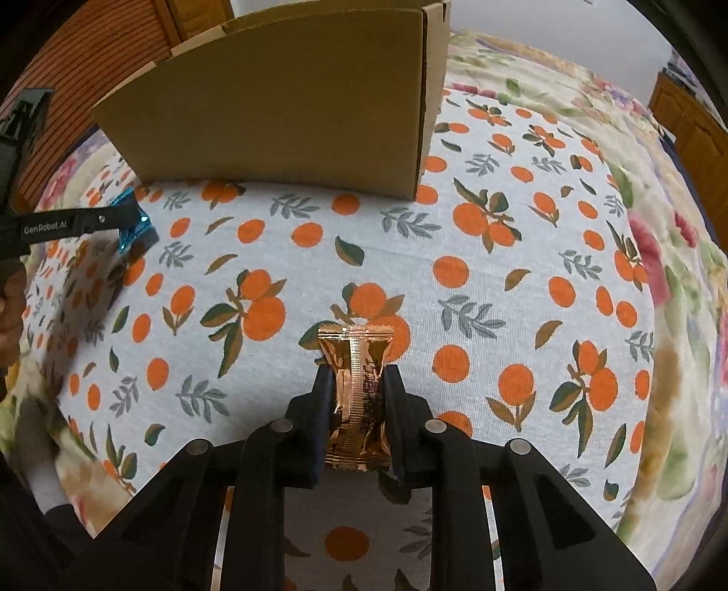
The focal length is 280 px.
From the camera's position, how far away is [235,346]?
0.475ft

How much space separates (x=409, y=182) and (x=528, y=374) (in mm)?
131

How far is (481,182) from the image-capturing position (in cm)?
18.2

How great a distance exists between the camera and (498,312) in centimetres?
14.0

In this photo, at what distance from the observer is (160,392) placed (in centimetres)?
13.5

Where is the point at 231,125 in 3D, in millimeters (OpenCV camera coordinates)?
(-82, -115, 144)

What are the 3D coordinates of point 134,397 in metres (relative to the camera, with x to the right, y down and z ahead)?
(-0.147, 0.064, 0.135)

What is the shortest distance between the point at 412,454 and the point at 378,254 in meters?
0.117

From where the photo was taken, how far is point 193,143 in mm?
166

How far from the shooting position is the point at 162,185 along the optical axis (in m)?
0.224

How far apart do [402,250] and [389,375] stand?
8.2cm

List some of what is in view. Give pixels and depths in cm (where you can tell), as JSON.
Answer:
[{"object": "wooden door", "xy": [91, 68]}, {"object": "flowered bedspread", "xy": [660, 255]}, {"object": "copper-gold snack packet", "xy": [357, 378], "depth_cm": 11.2}, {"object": "blue packet", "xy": [145, 229], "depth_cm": 17.9}]

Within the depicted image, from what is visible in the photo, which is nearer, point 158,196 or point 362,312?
point 362,312

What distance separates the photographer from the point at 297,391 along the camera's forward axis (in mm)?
132

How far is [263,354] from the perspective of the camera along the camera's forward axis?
142mm

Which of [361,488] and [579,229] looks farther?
[579,229]

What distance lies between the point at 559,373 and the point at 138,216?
0.318 meters

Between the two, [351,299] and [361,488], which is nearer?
[361,488]
